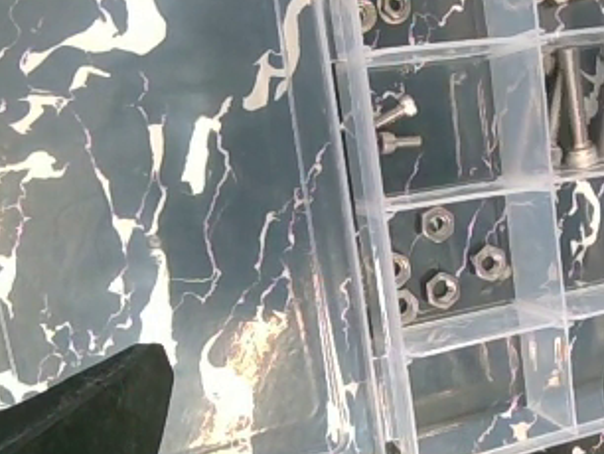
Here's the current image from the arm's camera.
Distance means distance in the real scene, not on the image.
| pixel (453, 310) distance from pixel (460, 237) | 30 mm. |
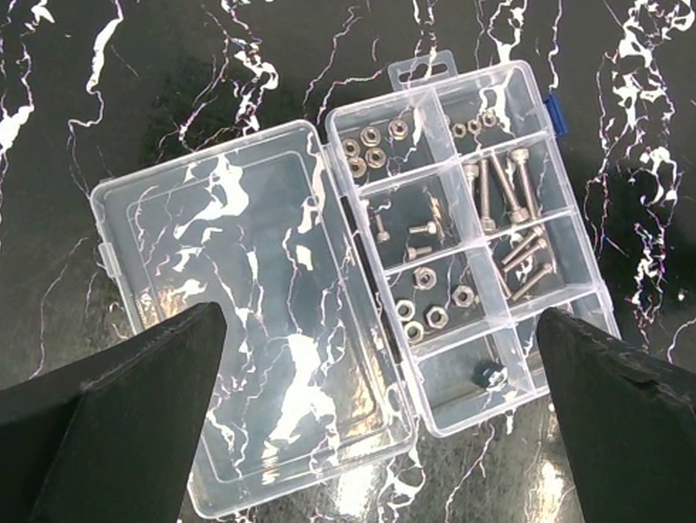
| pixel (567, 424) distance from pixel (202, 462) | 262 mm. |
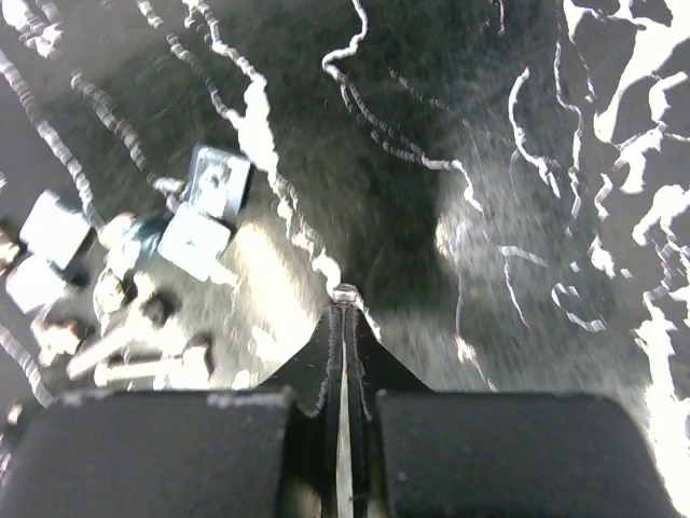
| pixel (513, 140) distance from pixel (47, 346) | 192 mm. |
